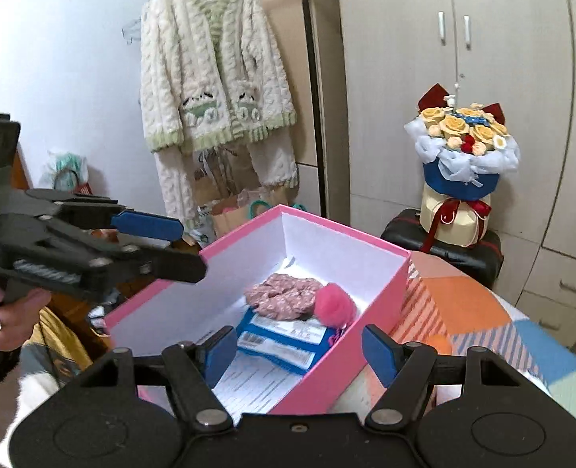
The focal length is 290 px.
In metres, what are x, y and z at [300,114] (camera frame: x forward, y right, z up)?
(1.145, 0.046, 0.492)

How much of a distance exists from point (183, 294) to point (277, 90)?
88.6 centimetres

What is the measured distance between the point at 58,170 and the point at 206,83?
2.509 ft

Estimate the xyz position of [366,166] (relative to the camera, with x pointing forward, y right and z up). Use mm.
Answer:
(966, 265, 231)

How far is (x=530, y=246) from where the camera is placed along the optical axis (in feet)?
2.313

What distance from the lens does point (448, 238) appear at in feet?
2.243

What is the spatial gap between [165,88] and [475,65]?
89.1cm

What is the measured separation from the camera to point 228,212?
1153 millimetres

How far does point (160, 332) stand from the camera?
0.324 meters

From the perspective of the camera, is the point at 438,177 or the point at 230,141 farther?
the point at 230,141

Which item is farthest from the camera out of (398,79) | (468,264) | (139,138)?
(139,138)

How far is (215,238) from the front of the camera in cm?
132.9

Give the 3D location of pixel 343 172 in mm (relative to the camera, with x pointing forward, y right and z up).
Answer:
(1290, 243, 276)

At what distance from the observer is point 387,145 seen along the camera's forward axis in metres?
0.882

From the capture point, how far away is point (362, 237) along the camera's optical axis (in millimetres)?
343

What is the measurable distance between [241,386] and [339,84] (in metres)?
1.118

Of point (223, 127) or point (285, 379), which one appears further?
point (223, 127)

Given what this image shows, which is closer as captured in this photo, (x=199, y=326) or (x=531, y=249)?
(x=199, y=326)

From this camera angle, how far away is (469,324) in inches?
13.39

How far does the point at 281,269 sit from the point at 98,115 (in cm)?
129.6

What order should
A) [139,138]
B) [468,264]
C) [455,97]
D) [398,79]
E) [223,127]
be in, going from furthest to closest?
[139,138] → [223,127] → [398,79] → [468,264] → [455,97]

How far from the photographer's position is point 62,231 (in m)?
0.114

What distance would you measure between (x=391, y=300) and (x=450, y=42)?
29.54 inches
